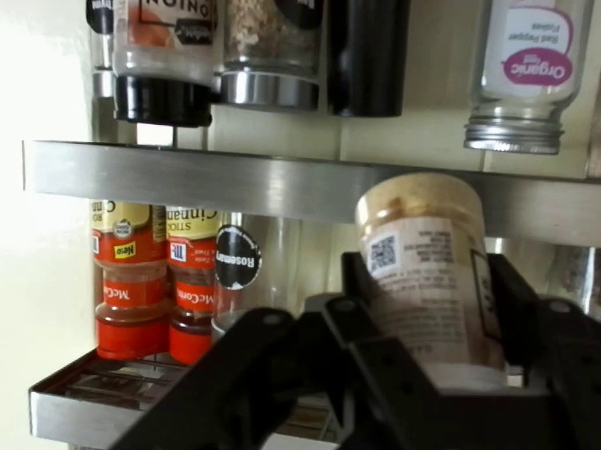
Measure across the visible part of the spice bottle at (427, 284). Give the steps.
Real size: about 3.7 cm
Edge pixels: (370, 293), (489, 275)
Size in the image = sqrt((489 - 370)^2 + (293 - 275)^2) = 120 px
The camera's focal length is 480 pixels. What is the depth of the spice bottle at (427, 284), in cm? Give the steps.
Distance = focal length * real size / size in the image = 480 * 3.7 / 120 = 14.8 cm
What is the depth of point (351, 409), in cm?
10.5
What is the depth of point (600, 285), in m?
0.230
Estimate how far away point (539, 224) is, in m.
0.188
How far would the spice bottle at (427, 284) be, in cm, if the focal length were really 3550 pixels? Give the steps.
Distance = focal length * real size / size in the image = 3550 * 3.7 / 120 = 109.5 cm
